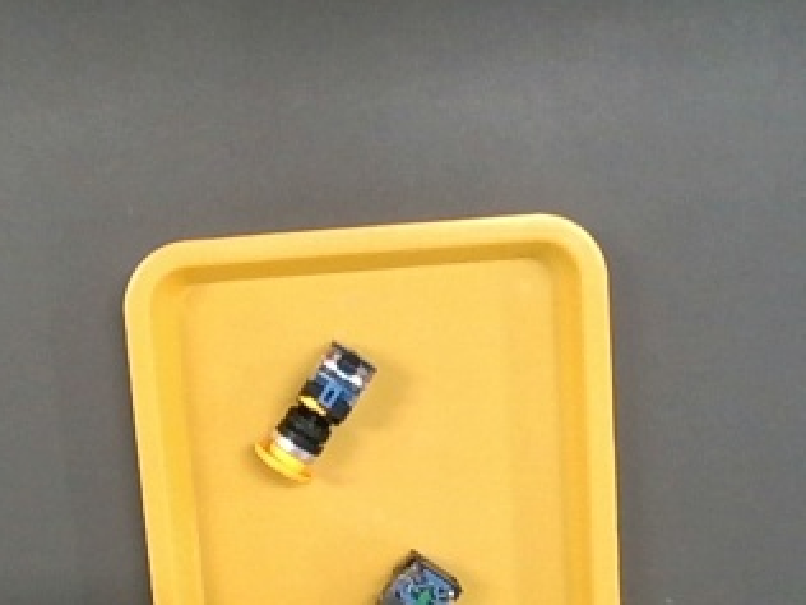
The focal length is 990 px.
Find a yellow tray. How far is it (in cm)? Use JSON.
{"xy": [470, 458], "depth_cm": 58.1}
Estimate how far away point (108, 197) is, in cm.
57.3
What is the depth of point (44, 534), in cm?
60.3
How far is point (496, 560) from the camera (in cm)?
58.8
